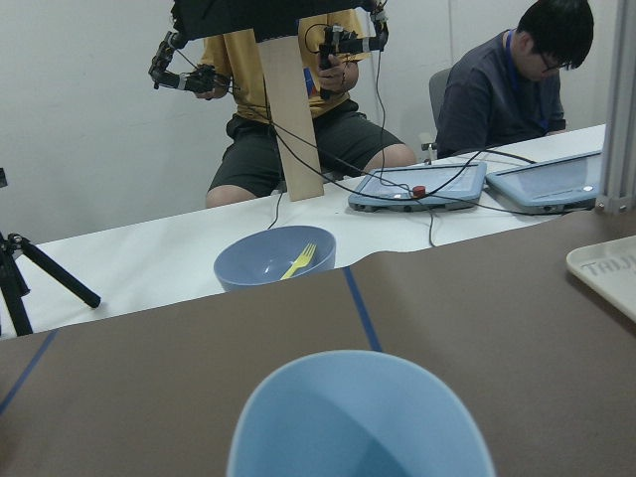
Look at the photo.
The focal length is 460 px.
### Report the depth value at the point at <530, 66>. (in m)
1.46 m

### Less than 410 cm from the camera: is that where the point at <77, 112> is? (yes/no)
Yes

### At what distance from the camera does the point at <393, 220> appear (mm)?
989 mm

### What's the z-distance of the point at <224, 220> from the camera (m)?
1.18 m

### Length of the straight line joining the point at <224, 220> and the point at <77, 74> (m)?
1.50 m

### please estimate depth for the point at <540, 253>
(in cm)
57 cm

